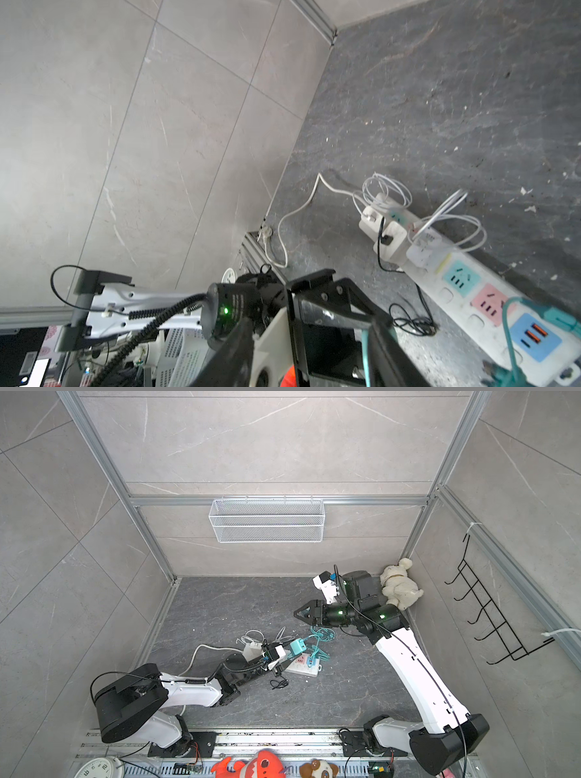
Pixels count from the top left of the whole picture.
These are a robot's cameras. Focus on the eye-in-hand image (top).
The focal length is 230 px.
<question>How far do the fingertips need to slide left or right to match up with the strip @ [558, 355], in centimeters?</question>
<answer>26.3 to the right</answer>
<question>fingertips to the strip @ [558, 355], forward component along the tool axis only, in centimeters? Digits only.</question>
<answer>8.0</answer>
